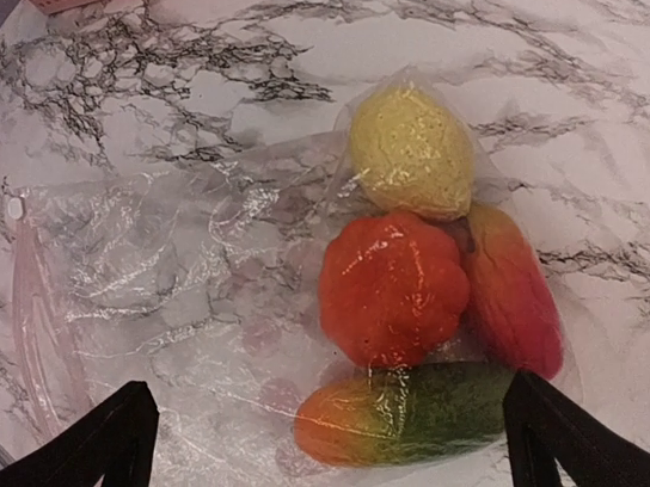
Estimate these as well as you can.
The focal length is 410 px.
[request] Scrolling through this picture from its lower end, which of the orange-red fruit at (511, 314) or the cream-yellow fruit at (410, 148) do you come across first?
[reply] the orange-red fruit
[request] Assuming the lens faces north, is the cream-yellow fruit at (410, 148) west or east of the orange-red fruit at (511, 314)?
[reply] west
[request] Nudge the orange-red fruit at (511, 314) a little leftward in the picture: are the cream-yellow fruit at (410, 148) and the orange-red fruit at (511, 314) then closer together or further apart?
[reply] closer together
